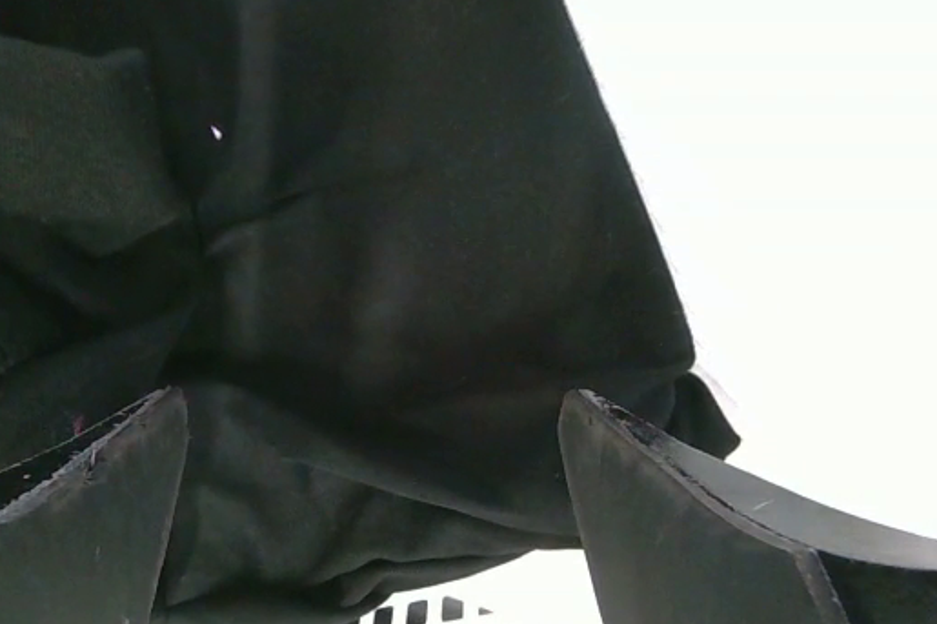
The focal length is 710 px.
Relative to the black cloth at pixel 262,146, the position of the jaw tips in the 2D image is lower.
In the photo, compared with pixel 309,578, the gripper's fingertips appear higher.
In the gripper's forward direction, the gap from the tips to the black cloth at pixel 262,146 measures 1.9 in.
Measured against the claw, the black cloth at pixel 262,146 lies left.
